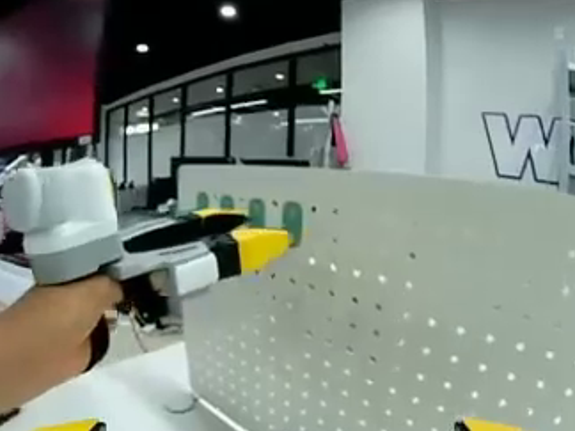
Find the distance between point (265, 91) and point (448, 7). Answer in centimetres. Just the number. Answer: 245.0
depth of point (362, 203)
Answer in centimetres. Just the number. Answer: 31.7
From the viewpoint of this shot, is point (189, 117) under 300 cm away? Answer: no
